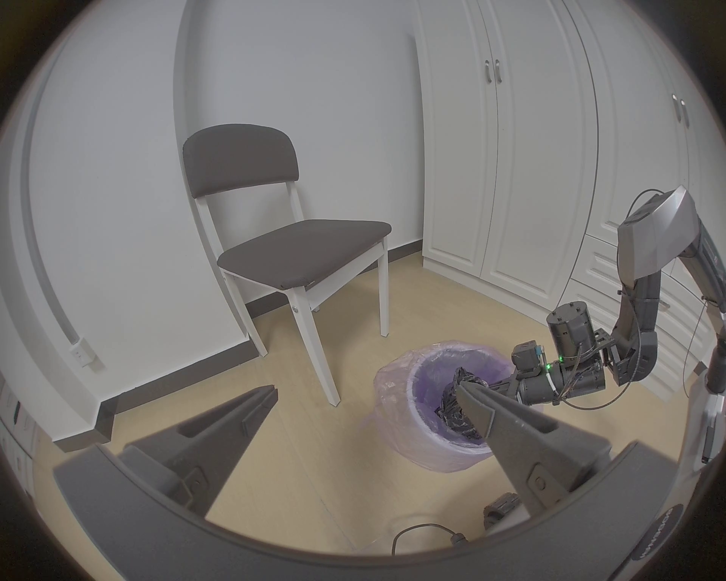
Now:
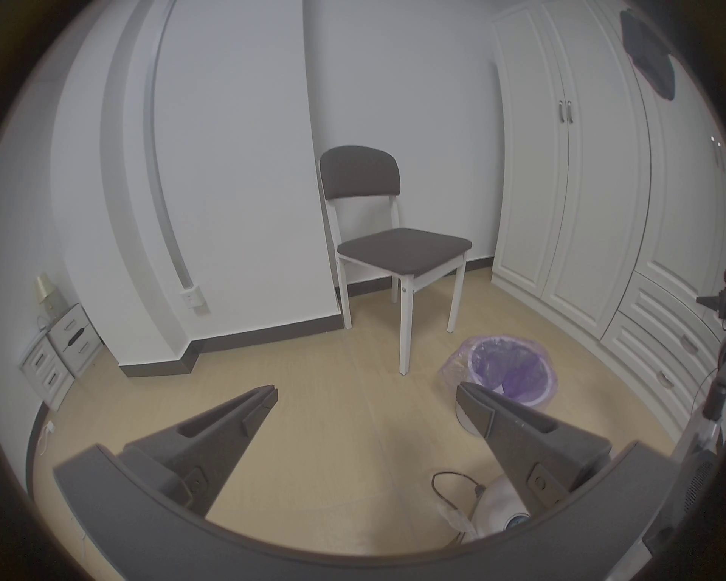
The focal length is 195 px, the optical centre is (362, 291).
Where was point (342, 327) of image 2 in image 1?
[257, 355]
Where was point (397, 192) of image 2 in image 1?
[295, 177]
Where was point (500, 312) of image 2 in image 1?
[438, 299]
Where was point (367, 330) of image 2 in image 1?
[286, 352]
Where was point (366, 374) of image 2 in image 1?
[290, 413]
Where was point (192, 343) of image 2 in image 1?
[102, 405]
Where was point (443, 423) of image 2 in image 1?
[395, 459]
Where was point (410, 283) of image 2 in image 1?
[300, 299]
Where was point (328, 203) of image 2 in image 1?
[198, 202]
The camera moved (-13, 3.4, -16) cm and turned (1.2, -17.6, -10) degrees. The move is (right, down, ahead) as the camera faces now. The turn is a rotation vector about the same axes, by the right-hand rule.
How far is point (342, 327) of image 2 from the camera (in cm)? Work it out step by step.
Same point in image 1: (257, 355)
Lens distortion: too large to triangulate
Depth by eye ~ 95.5 cm
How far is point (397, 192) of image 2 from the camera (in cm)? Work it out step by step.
Same point in image 1: (295, 177)
Lens distortion: too large to triangulate
Depth by eye ~ 82.5 cm
